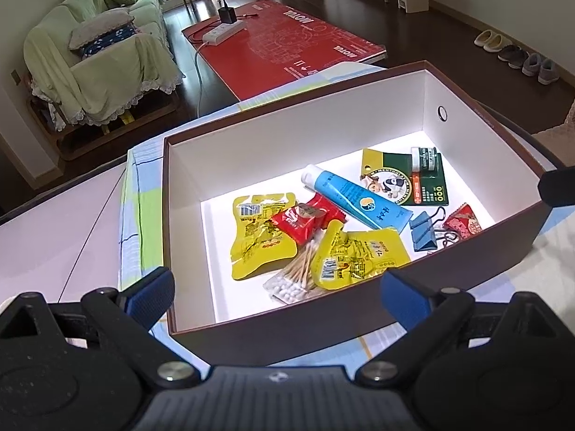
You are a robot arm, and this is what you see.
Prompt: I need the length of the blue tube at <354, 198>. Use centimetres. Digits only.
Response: 14.4

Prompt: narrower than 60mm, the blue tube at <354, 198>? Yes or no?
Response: yes

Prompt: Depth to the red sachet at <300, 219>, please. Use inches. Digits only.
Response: 15.1

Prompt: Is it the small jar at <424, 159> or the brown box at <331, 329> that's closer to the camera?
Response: brown box

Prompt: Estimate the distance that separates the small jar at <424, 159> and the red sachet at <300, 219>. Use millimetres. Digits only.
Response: 176

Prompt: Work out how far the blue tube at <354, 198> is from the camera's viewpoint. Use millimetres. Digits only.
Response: 401

